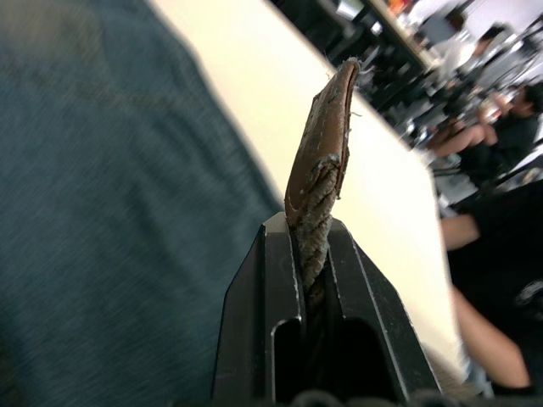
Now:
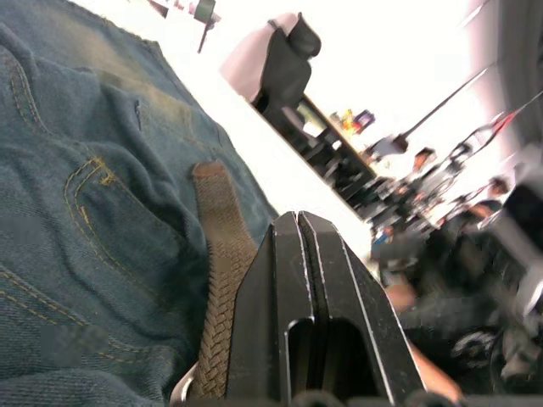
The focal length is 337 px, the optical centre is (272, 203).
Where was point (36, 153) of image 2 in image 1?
out of view
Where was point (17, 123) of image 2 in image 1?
out of view
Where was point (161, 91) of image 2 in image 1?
out of view
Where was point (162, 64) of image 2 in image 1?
out of view
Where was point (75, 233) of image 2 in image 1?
out of view
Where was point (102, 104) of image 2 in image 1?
out of view
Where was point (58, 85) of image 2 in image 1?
out of view
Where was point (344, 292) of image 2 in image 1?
on the gripper
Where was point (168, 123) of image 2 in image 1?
[24, 69]
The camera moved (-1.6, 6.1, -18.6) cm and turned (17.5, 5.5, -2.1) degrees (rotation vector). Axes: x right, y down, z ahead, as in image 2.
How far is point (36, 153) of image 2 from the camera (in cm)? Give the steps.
In image 1: out of view, so can't triangulate
Depth ~ 17.7 cm
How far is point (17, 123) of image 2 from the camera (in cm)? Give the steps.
In image 1: out of view, so can't triangulate
Depth ~ 18.0 cm
